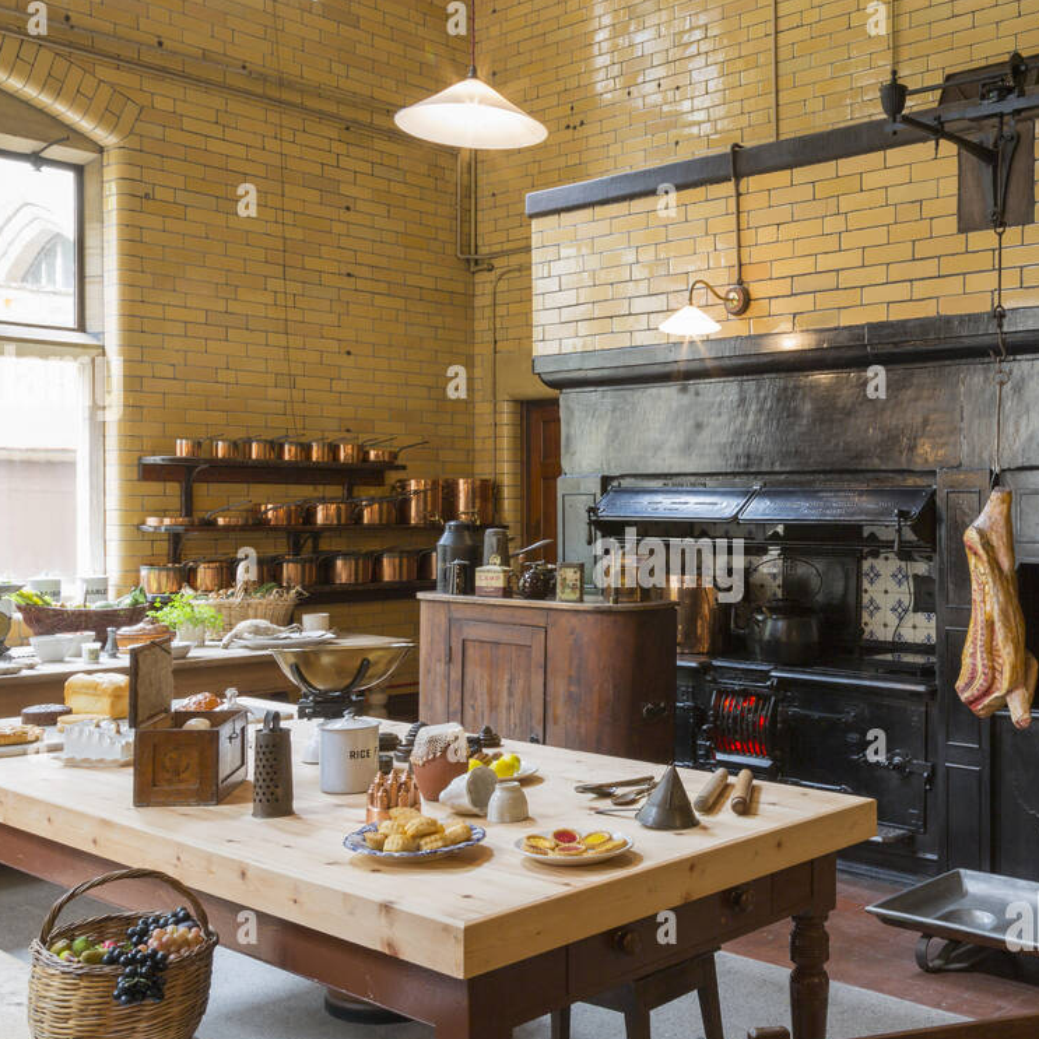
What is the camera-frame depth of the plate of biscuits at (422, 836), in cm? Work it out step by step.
Edges: (346, 837), (484, 837)
Actual size across the line of sight ≈ 28.4 cm
Size in pixels = 484 − 346 = 138 px
Focal length ≈ 1250 px
Depth = focal length × actual size ÷ size in pixels = 1250 × 28.4 ÷ 138 = 257.2 cm
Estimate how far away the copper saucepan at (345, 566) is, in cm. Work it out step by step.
Edges: (324, 566), (374, 566)
Actual size across the line of sight ≈ 35.3 cm
Size in pixels = 374 − 324 = 50 px
Depth = focal length × actual size ÷ size in pixels = 1250 × 35.3 ÷ 50 = 882.5 cm
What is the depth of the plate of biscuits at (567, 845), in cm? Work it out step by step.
Edges: (518, 847), (631, 847)
Actual size across the line of sight ≈ 22.8 cm
Size in pixels = 631 − 518 = 113 px
Depth = focal length × actual size ÷ size in pixels = 1250 × 22.8 ÷ 113 = 252.2 cm
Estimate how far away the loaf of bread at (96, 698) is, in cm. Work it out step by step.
Edges: (63, 694), (129, 694)
Actual size across the line of sight ≈ 19.8 cm
Size in pixels = 129 − 63 = 66 px
Depth = focal length × actual size ÷ size in pixels = 1250 × 19.8 ÷ 66 = 375.0 cm
